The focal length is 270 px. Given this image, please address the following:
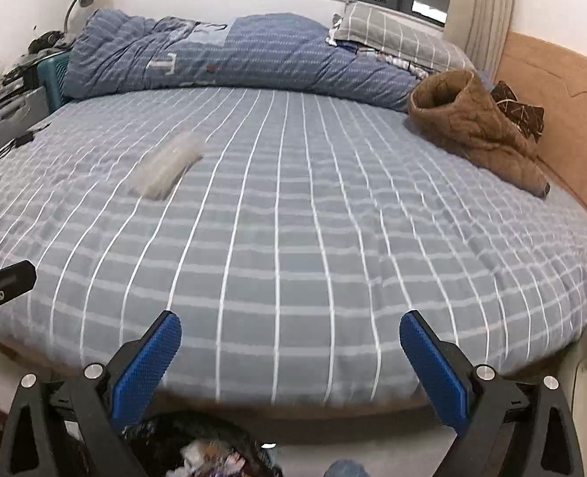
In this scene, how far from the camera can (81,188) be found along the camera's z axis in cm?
33.2

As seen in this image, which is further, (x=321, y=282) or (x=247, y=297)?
(x=321, y=282)

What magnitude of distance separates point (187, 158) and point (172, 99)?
53.0cm

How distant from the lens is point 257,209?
345 mm

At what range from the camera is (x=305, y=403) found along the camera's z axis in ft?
0.725

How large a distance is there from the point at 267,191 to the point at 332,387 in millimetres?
265

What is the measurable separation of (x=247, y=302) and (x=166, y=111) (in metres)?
0.656

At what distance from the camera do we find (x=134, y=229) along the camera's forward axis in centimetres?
29.2

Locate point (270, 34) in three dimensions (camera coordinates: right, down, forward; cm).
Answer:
(-8.2, -72.6, 77.0)

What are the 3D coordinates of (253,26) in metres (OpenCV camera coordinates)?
(-0.147, -0.788, 0.779)

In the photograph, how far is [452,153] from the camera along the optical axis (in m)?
0.630

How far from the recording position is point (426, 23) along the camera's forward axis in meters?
0.943

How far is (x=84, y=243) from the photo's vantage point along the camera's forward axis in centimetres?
25.8

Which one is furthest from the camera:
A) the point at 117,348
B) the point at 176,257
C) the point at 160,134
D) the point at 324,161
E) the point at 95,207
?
the point at 160,134

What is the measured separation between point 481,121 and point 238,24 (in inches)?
35.56

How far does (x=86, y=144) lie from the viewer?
1.510 ft

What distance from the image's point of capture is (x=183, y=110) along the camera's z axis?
0.657 m

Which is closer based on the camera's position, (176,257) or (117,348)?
(117,348)

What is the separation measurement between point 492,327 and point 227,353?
0.955 feet

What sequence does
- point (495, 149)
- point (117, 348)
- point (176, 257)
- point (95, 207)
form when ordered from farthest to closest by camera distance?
point (495, 149) > point (95, 207) > point (176, 257) > point (117, 348)

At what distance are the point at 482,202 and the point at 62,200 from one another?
73.5 centimetres

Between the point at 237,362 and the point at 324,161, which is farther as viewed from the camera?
the point at 324,161

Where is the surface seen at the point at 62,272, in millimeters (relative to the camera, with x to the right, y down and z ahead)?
(-260, 38, 223)
